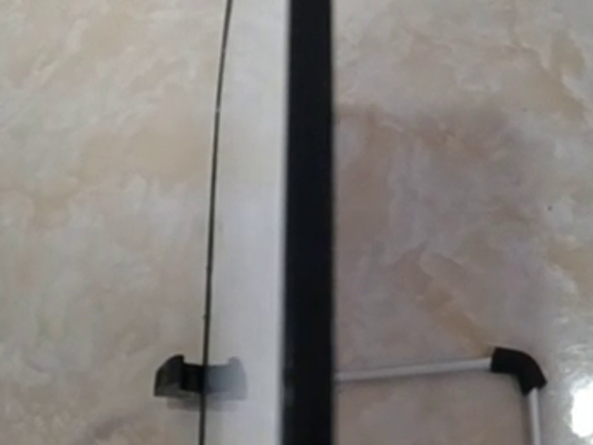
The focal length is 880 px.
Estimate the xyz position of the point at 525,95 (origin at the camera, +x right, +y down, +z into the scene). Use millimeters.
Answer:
(108, -61, 409)

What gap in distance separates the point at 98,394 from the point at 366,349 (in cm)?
13.9

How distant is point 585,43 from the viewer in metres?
0.41

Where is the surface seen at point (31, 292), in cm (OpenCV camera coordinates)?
(-14.5, 3.8, 46.7)

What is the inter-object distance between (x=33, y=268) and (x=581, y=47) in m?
0.31

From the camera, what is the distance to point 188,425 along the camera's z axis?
40.3 cm

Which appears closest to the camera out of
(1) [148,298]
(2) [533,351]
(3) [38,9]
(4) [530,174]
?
(2) [533,351]

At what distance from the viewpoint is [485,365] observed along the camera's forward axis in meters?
0.36

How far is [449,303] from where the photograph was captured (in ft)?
1.26

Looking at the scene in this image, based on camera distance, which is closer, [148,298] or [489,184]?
[489,184]

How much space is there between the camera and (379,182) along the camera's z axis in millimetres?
418

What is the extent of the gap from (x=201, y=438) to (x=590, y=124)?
0.23m

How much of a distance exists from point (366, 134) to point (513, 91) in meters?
0.07

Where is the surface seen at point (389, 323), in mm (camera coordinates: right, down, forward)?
(41, 45, 389)

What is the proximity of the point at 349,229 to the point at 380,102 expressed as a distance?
0.226ft

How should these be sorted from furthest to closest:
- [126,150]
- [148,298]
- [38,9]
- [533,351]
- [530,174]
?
[38,9] > [126,150] > [148,298] > [530,174] > [533,351]

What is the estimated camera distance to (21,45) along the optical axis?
0.55m

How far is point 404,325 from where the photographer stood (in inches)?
15.20

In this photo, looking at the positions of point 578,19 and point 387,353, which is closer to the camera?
point 387,353

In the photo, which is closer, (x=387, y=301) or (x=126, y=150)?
(x=387, y=301)

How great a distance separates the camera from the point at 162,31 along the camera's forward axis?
0.51 metres

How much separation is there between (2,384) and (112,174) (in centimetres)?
12.9

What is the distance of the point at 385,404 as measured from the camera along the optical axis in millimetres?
375
